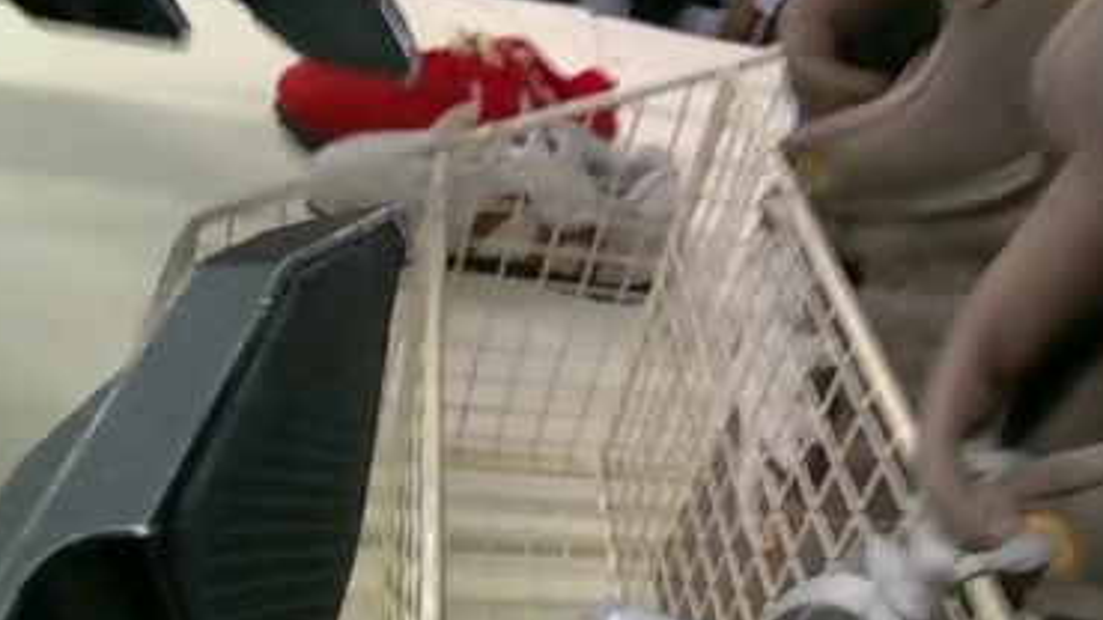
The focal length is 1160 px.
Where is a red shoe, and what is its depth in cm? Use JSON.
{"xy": [514, 78], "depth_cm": 54.4}
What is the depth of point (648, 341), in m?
0.376
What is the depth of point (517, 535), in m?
0.375
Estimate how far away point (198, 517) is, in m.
0.062
